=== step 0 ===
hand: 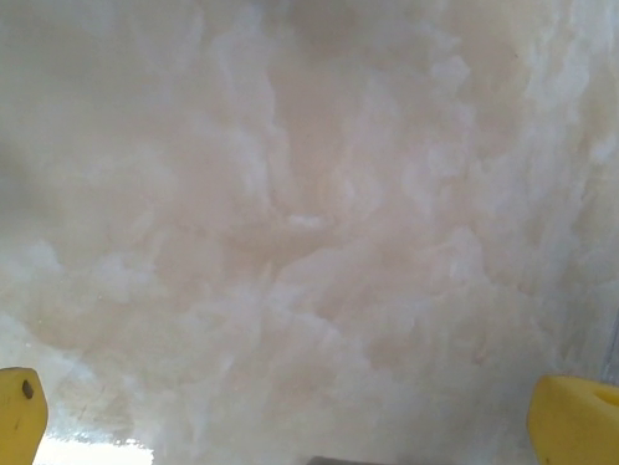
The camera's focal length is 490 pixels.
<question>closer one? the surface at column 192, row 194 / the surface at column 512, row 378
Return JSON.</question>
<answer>{"result": "surface at column 192, row 194"}</answer>
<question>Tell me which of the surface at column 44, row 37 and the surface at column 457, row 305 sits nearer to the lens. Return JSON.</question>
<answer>{"result": "surface at column 44, row 37"}</answer>
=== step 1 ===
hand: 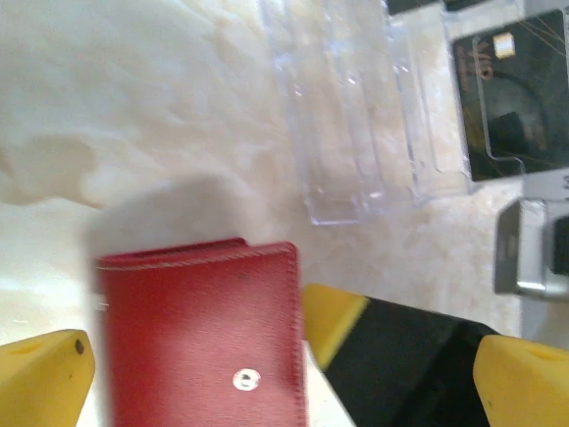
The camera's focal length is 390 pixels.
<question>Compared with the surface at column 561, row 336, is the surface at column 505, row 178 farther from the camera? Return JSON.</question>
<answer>{"result": true}</answer>
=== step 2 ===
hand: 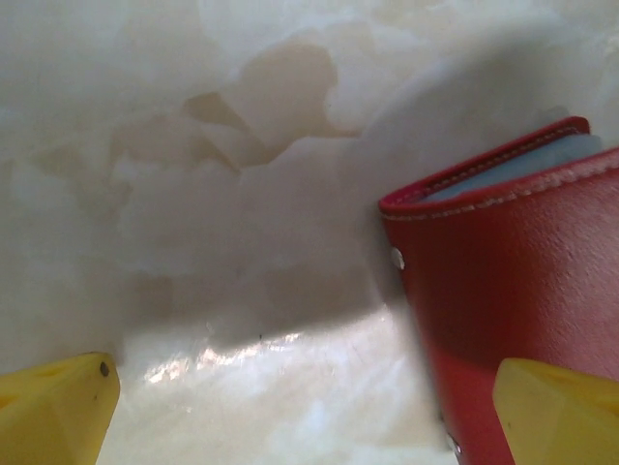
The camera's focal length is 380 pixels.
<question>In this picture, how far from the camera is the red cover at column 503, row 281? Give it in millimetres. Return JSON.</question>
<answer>{"result_mm": 93}</answer>
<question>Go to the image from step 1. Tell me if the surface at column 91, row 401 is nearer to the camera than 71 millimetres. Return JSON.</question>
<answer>{"result": false}</answer>
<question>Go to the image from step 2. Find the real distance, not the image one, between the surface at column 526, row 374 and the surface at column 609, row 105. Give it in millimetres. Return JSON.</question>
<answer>{"result_mm": 101}</answer>
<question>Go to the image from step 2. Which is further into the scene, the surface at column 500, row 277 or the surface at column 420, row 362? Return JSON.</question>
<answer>{"result": "surface at column 420, row 362"}</answer>
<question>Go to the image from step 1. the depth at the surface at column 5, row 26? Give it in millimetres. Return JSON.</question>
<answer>{"result_mm": 131}</answer>
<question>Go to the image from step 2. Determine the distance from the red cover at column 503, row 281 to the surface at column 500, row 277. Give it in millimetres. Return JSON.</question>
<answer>{"result_mm": 1}</answer>
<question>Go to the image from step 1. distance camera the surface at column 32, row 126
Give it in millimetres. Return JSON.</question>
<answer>{"result_mm": 136}</answer>
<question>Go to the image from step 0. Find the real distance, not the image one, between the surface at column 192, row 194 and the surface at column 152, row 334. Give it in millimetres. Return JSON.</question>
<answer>{"result_mm": 45}</answer>
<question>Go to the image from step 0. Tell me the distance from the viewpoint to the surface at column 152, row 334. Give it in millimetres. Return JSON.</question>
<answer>{"result_mm": 149}</answer>
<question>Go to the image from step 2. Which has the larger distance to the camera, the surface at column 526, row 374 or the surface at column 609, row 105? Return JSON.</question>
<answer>{"result": "surface at column 609, row 105"}</answer>
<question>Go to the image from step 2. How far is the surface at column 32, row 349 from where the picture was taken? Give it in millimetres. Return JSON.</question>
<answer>{"result_mm": 95}</answer>
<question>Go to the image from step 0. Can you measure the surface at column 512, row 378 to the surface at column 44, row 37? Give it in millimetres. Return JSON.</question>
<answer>{"result_mm": 275}</answer>
